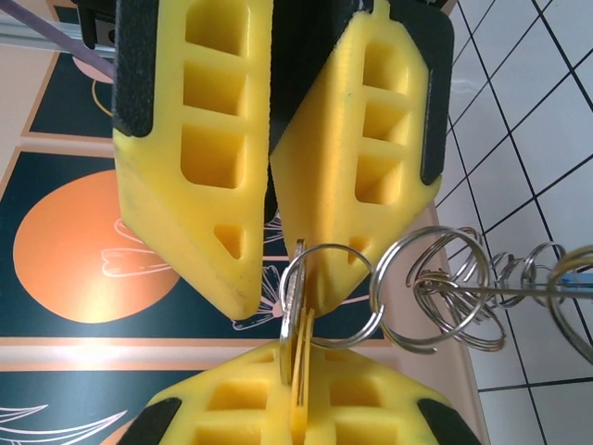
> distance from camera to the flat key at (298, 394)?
6.0 cm
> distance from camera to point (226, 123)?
6.3 cm
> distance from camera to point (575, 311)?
37.3 cm
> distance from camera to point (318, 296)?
7.6 cm
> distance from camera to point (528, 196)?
44.3 cm
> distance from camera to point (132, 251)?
57.1 cm
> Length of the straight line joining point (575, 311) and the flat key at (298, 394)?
43.0 cm
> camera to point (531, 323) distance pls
42.8 cm
